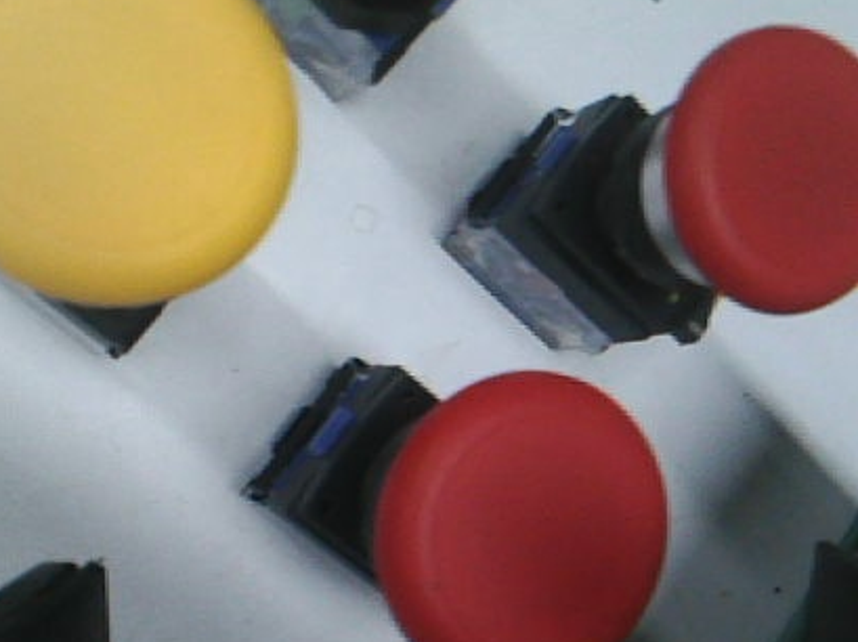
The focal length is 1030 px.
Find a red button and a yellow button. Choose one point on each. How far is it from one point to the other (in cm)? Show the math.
Red button: pixel (521, 525), depth ≈ 12.3 cm
Yellow button: pixel (101, 126), depth ≈ 10.4 cm
Difference in the image plane ≈ 6.1 cm
Depth difference = 12.3 - 10.4 = 1.9 cm
Straight-line distance = √(difference in the image plane² + depth difference²) = √(6.1² + 1.9²) = 6.4 cm
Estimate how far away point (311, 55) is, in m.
0.184
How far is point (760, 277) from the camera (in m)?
0.138
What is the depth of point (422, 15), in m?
0.170
